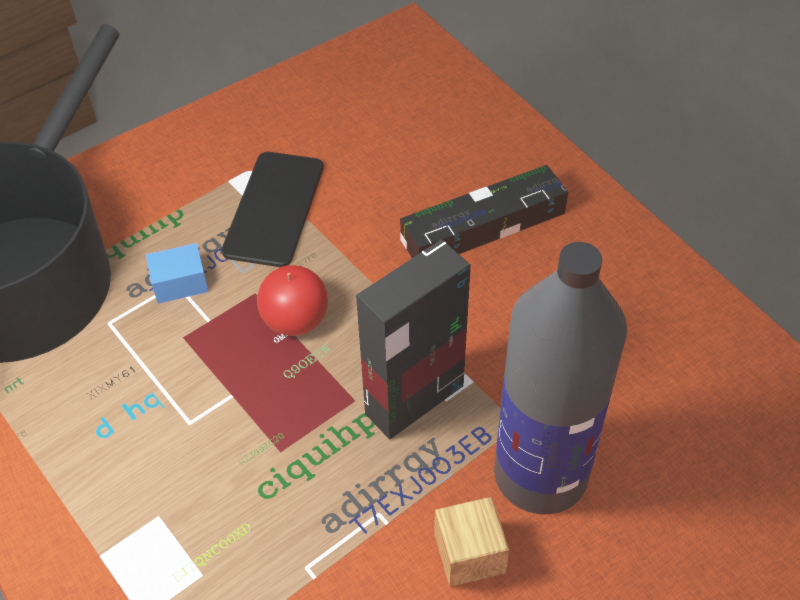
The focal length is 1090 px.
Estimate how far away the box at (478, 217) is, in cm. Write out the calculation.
Actual span ≈ 18.5 cm
Opposite edges: (404, 245), (563, 187)
Span in pixels = sqrt((563 - 404)^2 + (245 - 187)^2) = 169 px
Depth = focal length * actual span / span in pixels = 1090 * 18.5 / 169 = 119.3 cm
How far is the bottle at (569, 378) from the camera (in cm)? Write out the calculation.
Actual span ≈ 8.4 cm
Opposite edges: (505, 371), (613, 384)
Span in pixels = sqrt((613 - 505)^2 + (384 - 371)^2) = 109 px
Depth = focal length * actual span / span in pixels = 1090 * 8.4 / 109 = 84.0 cm
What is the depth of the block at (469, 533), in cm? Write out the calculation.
Actual span ≈ 6.7 cm
Opposite edges: (462, 503), (480, 578)
Span in pixels = sqrt((480 - 462)^2 + (578 - 503)^2) = 77 px
Depth = focal length * actual span / span in pixels = 1090 * 6.7 / 77 = 94.8 cm
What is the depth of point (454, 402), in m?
1.057
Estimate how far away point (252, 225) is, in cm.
118.8
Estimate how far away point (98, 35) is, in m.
1.179
